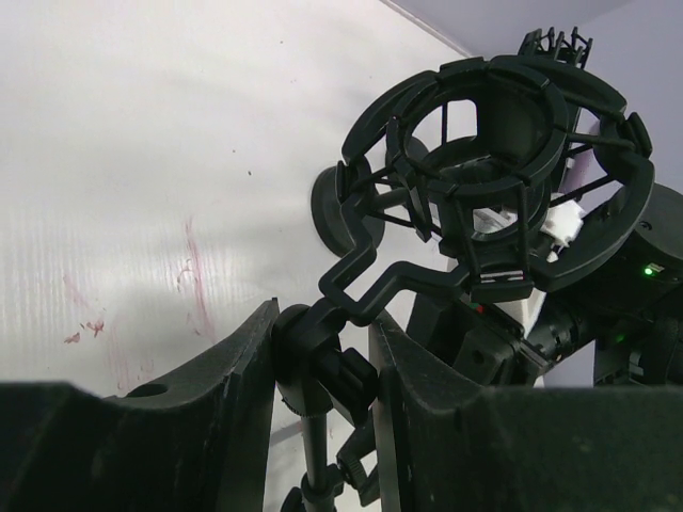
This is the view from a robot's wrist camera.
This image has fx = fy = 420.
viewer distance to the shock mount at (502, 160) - 14.0 centimetres
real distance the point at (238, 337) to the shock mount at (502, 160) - 10.2 centimetres
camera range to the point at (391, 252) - 54.0 centimetres
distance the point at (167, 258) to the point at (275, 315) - 22.9 centimetres
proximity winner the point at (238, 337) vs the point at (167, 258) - the point at (238, 337)
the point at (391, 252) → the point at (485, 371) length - 33.7 centimetres
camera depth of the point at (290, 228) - 42.5 centimetres
